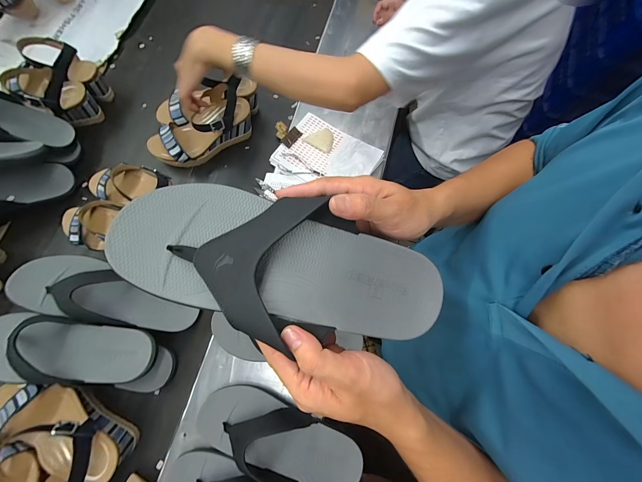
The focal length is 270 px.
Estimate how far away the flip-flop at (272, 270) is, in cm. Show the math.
Opposite edges: (134, 200), (427, 331)
Real span ≈ 25.7 cm
Apparent span = √((427 - 134)² + (331 - 200)²) = 321 px
Depth = focal length · real span / apparent span = 270 · 25.7 / 321 = 21.6 cm
